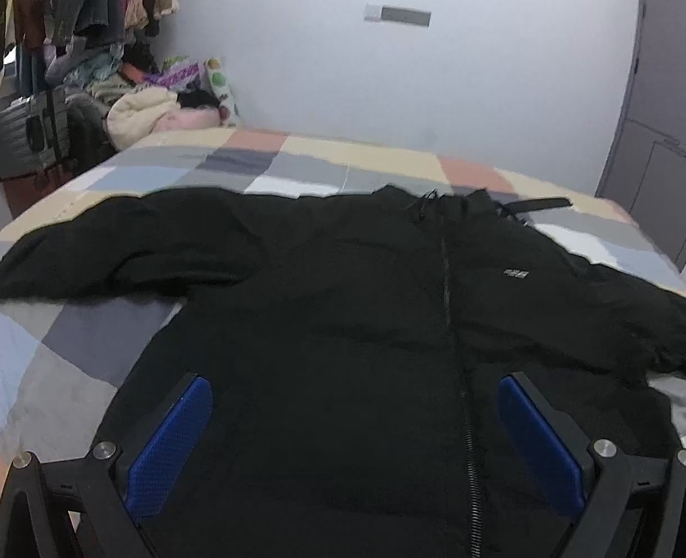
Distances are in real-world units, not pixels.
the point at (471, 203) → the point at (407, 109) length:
4.7 feet
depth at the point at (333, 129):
6.1 feet
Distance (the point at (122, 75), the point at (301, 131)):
3.9 feet
